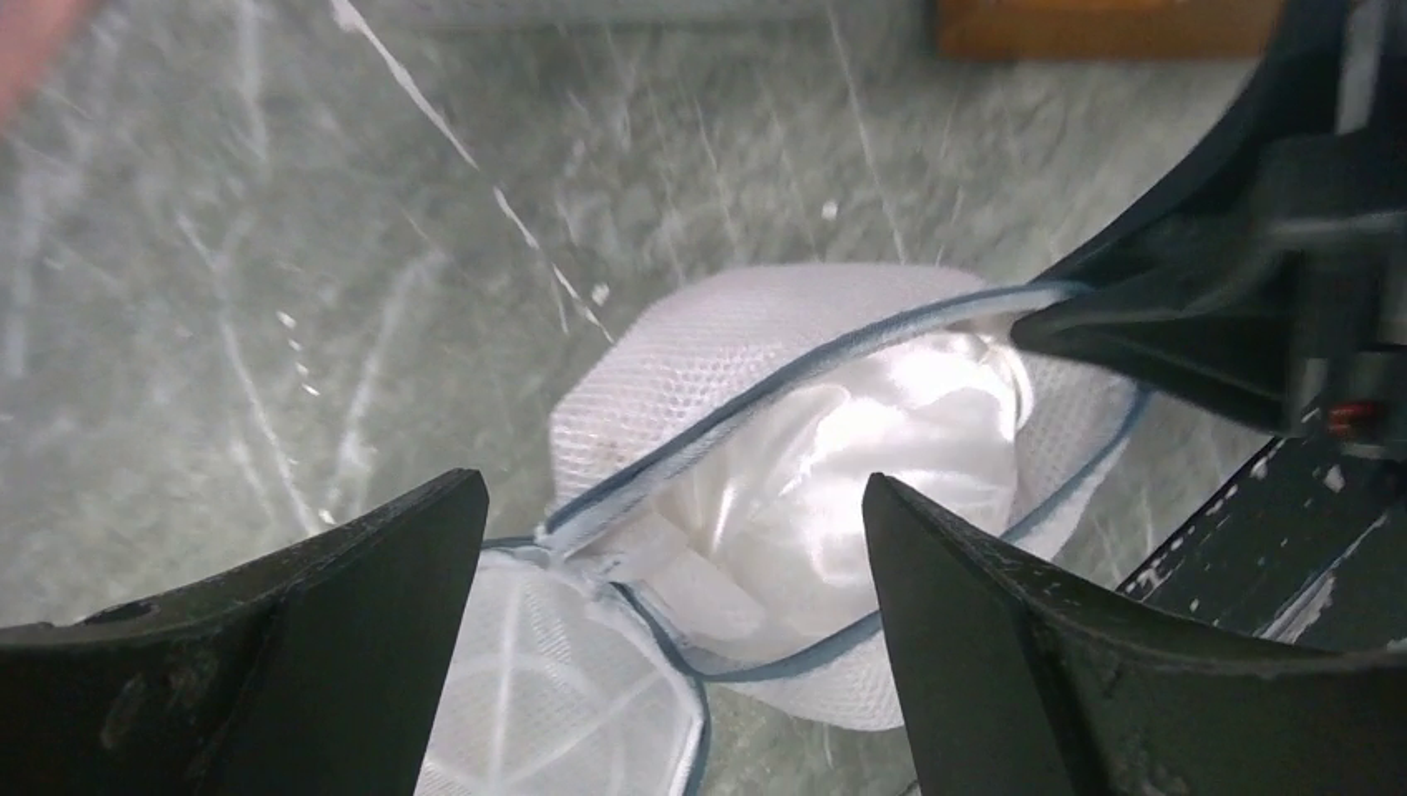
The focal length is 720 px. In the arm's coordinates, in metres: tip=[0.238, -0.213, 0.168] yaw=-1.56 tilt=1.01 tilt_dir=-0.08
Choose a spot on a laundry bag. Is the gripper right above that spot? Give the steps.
Laundry bag: pixel (642, 576)
Where the gripper would land: (655, 486)
Offset right in the picture ≈ 0.000 m
Offset up in the picture ≈ -0.028 m
Picture right, in the arm's axes = (cos(yaw), sin(yaw)) = (cos(-1.56), sin(-1.56)) = (0.011, -1.000)
Picture up, in the arm's axes = (-sin(yaw), cos(yaw)) = (1.000, 0.011)
Move = offset right × picture right + offset up × picture up = 0.000 × (0.011, -1.000) + (-0.028) × (1.000, 0.011) = (-0.028, 0.000) m
Goal = tip + move = (0.238, -0.213) + (-0.028, 0.000) = (0.210, -0.213) m
Distance to move = √((-0.028)² + 0.000²) = 0.028 m
Lined up (within 0.02 m)? 0.028 ≥ 0.02, so no
